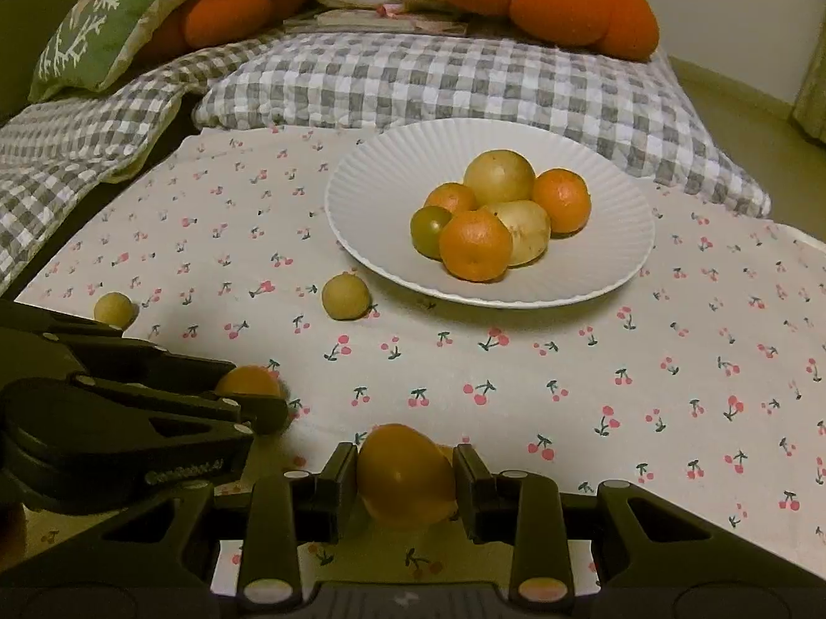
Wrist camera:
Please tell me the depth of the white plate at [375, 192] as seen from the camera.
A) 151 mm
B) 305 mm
B
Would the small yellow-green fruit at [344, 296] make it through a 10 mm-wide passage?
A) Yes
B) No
B
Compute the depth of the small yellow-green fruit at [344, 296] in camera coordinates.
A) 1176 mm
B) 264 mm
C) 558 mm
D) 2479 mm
B
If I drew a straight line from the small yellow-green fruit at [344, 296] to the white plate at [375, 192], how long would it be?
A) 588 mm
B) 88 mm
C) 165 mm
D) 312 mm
B
